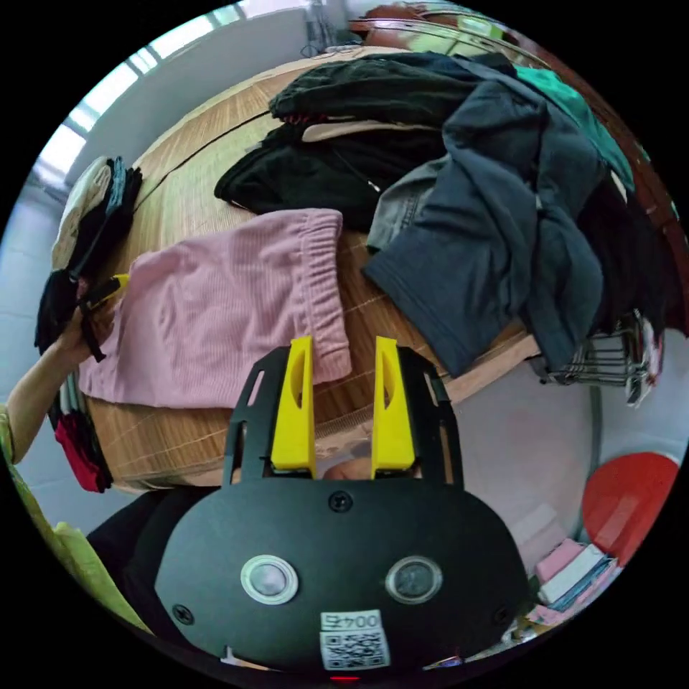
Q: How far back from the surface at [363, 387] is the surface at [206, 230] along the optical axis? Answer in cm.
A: 5.3
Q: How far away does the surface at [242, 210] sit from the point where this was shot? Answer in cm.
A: 28.7
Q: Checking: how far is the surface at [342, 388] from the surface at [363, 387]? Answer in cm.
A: 2.6
